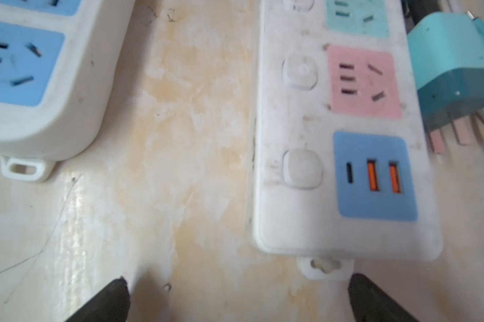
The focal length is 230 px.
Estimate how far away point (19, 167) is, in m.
0.11
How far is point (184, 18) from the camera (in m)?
0.14
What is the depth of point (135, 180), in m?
0.11
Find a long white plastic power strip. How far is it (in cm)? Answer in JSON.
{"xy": [294, 212], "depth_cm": 8.3}
